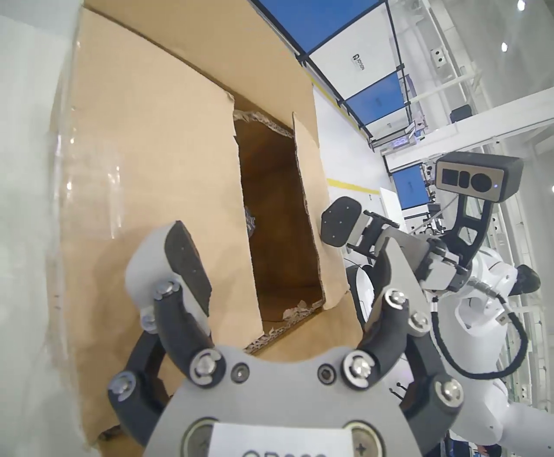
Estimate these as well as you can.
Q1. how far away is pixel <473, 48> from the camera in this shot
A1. 16 ft.

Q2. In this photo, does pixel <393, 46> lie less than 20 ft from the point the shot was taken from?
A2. Yep.

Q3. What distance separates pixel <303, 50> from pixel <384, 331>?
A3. 11 ft.

